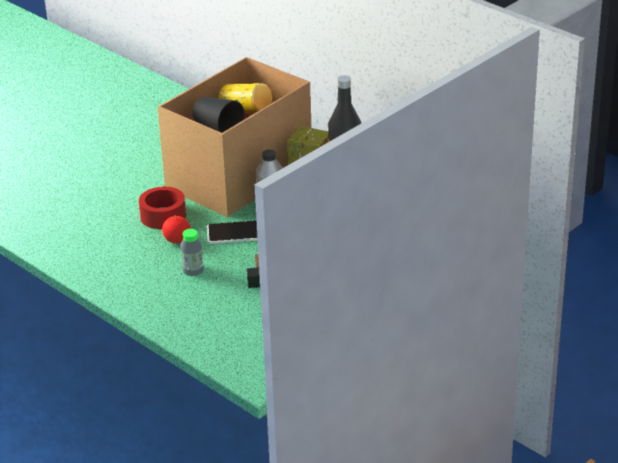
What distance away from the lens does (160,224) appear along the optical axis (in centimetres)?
350.3

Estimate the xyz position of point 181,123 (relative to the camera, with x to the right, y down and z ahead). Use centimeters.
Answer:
(-28.7, -24.2, 349.9)

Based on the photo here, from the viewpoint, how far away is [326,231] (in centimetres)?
284.7

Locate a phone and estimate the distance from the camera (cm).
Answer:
(232, 232), 347.8 cm

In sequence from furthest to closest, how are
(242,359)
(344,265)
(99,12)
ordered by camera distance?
(99,12) → (242,359) → (344,265)

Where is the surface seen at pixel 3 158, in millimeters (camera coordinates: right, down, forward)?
(-741, -177, 3779)

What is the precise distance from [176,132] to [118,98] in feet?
1.737

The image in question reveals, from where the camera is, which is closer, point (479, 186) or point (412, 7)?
point (479, 186)

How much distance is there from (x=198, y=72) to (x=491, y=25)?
113.0 centimetres

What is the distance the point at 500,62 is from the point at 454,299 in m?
0.530

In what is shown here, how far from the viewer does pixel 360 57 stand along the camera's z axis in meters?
3.855

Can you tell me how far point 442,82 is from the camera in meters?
2.948

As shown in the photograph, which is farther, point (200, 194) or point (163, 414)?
point (163, 414)

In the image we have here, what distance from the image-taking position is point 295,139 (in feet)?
11.748

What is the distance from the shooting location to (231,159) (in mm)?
3477

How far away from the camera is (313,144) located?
3561mm

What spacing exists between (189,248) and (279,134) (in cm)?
41.4

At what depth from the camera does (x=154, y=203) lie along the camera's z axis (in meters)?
3.572

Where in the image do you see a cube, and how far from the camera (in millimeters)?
[253,277], 3305 millimeters
